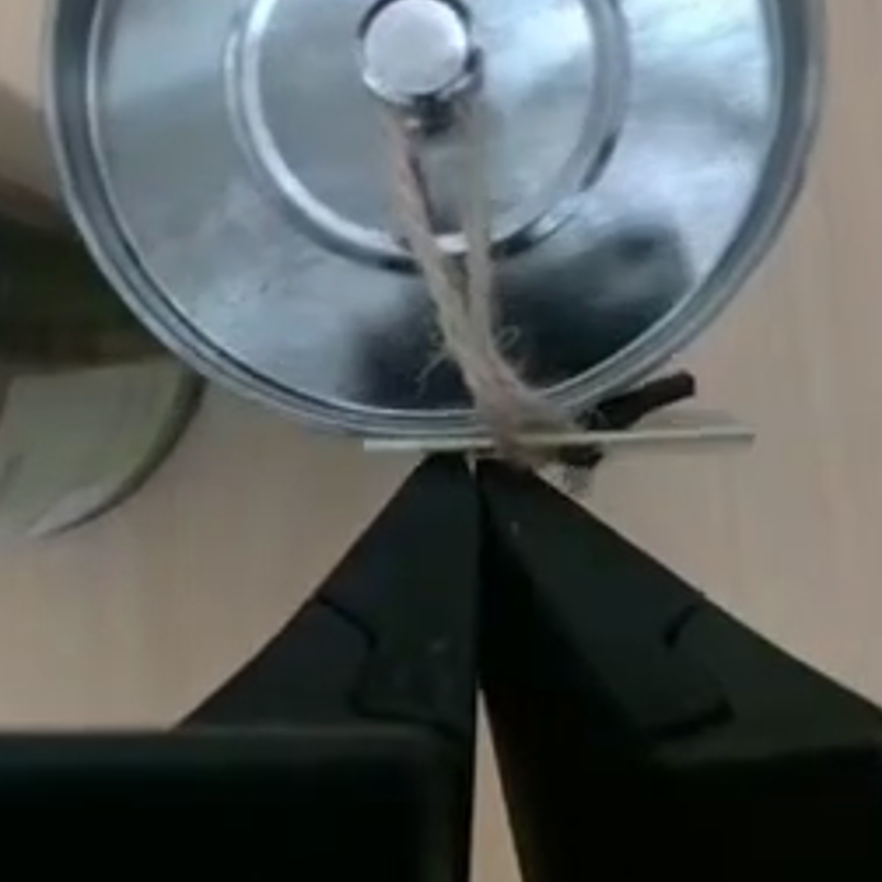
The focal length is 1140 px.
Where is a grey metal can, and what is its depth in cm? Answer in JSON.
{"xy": [435, 47], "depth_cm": 11.8}
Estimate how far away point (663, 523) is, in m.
0.333
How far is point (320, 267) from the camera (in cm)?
12.5
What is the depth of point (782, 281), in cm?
33.2
